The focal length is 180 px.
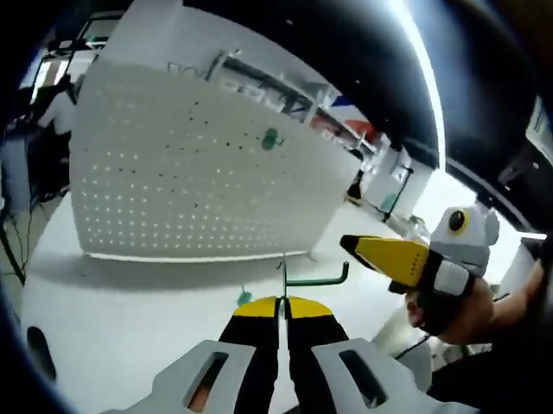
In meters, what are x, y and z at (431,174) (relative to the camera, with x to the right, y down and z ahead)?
(4.212, -1.003, 3.701)

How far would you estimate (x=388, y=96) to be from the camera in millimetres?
2470

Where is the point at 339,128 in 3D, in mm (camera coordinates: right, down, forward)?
(1243, -1697, 3392)

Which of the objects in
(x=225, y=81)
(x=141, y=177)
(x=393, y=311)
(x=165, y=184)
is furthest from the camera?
(x=225, y=81)

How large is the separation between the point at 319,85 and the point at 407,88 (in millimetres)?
1547

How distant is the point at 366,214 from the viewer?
1799 millimetres

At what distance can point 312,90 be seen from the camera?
2.596 m

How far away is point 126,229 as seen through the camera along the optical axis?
0.266 meters

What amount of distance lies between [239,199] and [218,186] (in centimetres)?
6.0

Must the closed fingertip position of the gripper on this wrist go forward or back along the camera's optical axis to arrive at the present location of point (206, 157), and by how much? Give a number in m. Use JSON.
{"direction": "forward", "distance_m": 0.167}

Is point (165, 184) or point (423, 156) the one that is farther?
point (423, 156)

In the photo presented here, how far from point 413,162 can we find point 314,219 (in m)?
5.378

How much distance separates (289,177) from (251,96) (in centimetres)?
200.5

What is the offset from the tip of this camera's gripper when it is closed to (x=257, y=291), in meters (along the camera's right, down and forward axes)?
(-0.048, 0.142, 0.285)

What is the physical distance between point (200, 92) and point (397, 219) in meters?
3.364

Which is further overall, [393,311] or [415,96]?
[415,96]

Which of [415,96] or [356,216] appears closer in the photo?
[356,216]

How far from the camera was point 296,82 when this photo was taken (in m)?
2.611

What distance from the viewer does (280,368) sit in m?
0.243

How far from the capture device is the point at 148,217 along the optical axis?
0.284m

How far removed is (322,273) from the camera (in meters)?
0.575

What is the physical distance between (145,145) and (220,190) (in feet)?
0.555

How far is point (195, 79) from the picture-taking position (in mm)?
205

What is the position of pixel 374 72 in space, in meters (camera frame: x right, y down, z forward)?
(1.543, -2.231, 2.032)

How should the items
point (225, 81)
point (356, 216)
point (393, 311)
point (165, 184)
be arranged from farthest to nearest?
point (225, 81), point (356, 216), point (393, 311), point (165, 184)

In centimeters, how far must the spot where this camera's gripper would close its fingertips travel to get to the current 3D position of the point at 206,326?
25.7

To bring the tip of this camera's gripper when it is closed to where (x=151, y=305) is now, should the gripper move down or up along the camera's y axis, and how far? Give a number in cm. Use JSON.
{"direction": "down", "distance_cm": 12.7}
